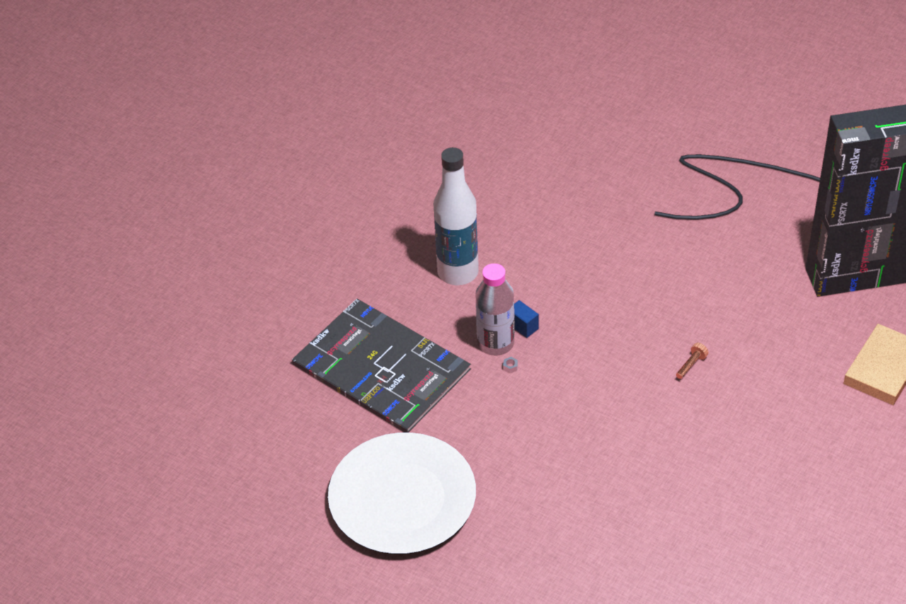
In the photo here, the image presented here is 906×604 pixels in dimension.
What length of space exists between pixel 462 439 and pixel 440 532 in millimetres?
161

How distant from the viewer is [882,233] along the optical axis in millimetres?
2469

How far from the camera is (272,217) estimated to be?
2694mm

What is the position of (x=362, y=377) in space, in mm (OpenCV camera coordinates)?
(-125, 104, 2465)

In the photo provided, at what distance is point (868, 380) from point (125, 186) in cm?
115.0

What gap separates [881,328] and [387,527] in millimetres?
744

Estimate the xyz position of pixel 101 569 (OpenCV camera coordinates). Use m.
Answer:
(-0.448, 0.342, 2.283)

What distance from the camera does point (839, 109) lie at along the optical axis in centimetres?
280.8

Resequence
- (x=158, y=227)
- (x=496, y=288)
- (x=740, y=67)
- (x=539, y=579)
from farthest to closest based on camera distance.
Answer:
(x=740, y=67), (x=158, y=227), (x=496, y=288), (x=539, y=579)

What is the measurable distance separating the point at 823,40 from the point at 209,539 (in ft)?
4.34

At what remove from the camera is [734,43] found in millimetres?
2922

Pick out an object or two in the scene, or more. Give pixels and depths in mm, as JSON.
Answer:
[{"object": "plate", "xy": [402, 492], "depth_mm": 2341}, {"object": "nut", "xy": [510, 361], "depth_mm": 2482}]

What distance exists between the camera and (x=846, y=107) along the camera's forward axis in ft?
9.22

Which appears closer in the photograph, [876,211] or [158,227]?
[876,211]

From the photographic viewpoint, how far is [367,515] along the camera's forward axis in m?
2.32

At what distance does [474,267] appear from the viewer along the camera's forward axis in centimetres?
257.9

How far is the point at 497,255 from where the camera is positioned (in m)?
2.62

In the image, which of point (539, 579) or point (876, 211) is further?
point (876, 211)
